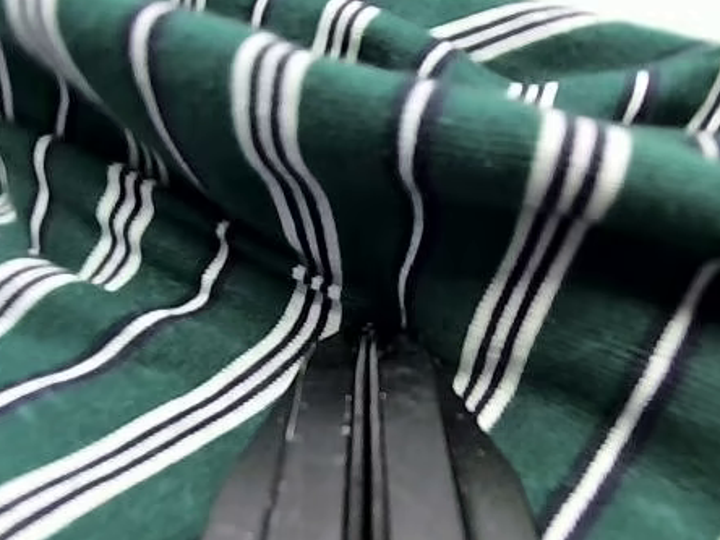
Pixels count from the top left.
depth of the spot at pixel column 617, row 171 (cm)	6.6
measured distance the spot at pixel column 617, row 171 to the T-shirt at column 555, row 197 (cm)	0.9
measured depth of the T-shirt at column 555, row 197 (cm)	6.8
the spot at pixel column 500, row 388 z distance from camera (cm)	8.8
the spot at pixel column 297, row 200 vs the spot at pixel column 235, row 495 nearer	spot at pixel column 235, row 495
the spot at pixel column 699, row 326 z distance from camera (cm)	7.5
